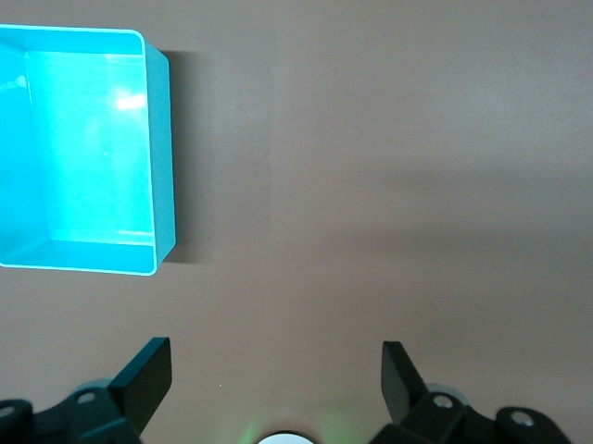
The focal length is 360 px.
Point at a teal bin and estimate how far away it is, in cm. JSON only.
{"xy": [87, 162], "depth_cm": 57.8}
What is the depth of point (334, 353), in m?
0.646
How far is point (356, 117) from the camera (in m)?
0.545
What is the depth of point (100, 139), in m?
0.568
